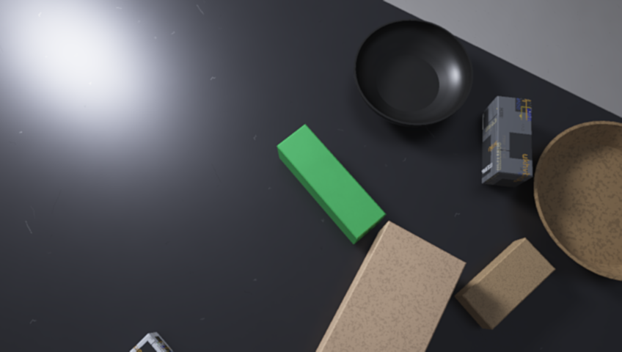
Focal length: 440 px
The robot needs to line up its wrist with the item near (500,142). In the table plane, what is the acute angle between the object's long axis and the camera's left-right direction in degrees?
83

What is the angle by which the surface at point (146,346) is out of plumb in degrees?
90

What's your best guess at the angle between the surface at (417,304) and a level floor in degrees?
0

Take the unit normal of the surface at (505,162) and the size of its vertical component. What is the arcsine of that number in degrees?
90

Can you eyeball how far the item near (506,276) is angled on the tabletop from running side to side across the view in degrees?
39

